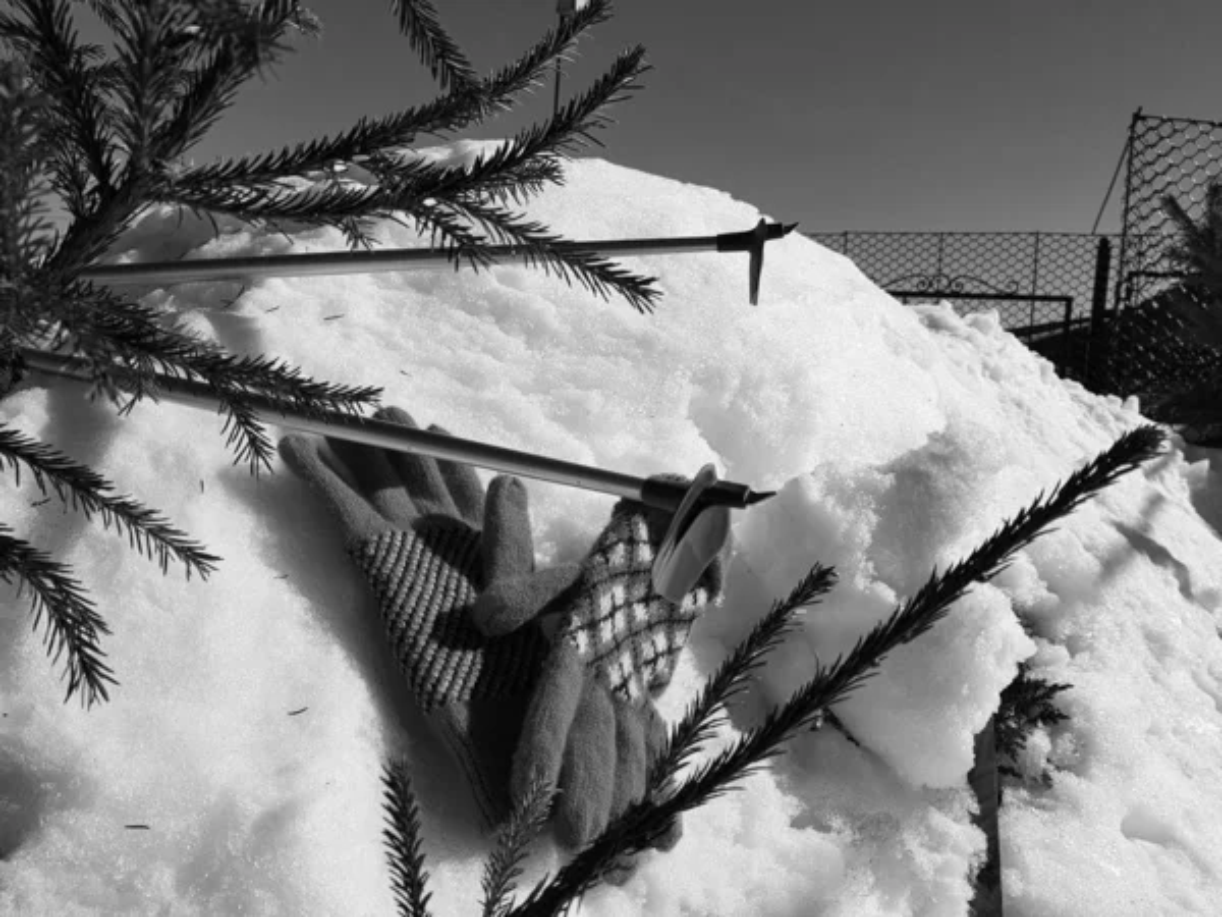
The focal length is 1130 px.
the conifer twig seen at (736,675) depth (from camera) = 48 centimeters.
depth reading for the spot at pixel (247,722) = 66 centimeters.
range offset the spot at pixel (567,759) behind the spot at pixel (229,194) = 24 centimeters.
depth at the spot at pixel (308,606) = 72 centimeters.
estimated 3D distance, the conifer twig seen at (736,675) to the spot at pixel (229,194) = 28 centimeters.
straight-line distance the spot at pixel (567,759) to the spot at pixel (247,722) = 19 centimeters.
